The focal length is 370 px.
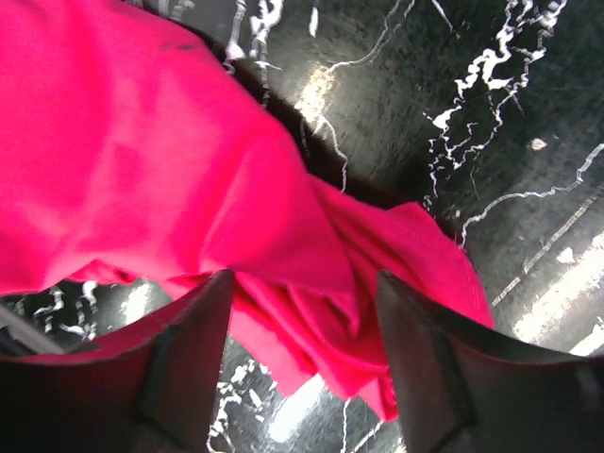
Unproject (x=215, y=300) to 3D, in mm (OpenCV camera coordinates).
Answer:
(-30, 24, 125)

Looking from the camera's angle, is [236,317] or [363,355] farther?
[236,317]

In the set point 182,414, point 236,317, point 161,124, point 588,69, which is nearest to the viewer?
point 182,414

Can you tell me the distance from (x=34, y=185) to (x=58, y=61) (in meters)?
0.054

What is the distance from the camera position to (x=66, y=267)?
167 mm

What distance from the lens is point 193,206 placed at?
0.161 metres

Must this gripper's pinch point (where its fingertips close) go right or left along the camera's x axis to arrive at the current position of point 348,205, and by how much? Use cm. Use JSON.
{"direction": "right", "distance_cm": 2.0}

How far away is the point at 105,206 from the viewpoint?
0.162m

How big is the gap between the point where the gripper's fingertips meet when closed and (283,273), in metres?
0.009

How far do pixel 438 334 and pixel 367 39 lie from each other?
0.121 m

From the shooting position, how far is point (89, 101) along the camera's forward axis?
0.521ft

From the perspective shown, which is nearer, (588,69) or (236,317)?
(588,69)

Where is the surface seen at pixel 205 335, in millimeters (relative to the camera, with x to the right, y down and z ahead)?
(-30, 32, 112)

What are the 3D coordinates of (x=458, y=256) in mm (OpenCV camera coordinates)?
(63, 11, 153)

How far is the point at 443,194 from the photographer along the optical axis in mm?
160

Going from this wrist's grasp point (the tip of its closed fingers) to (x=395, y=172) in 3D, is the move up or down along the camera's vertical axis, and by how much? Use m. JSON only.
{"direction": "up", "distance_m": 0.045}

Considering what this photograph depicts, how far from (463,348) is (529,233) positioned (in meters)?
0.106

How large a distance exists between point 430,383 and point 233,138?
0.117 m

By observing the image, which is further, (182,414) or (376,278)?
(376,278)

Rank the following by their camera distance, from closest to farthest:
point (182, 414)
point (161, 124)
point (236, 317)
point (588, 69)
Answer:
point (182, 414) → point (588, 69) → point (161, 124) → point (236, 317)

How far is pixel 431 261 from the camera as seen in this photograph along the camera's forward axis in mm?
150

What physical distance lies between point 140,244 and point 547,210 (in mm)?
172

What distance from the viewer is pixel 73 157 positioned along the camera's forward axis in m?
0.161

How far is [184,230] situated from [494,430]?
137 millimetres

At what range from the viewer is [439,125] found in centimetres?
15.1

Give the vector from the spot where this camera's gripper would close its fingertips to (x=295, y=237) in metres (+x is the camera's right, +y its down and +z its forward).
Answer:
(-0.002, -0.016, 0.008)

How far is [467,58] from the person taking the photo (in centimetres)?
14.0
